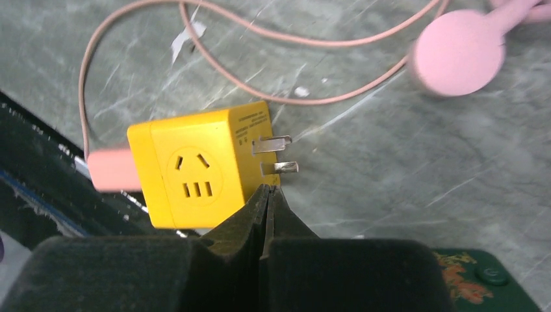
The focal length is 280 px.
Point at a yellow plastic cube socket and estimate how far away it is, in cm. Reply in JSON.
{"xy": [197, 164], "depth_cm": 13.5}
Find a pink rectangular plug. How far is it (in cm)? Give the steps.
Pixel: (112, 166)
Edge pixels: (112, 149), (114, 191)
Apparent size = √((114 - 112)² + (191 - 149)²) = 42 px
Actual size ≈ 2.6 cm
Distance = focal length · actual size / apparent size = 280 · 2.6 / 42 = 17.3 cm
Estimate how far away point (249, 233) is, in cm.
8.0
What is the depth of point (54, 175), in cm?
23.6
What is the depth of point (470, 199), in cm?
16.9
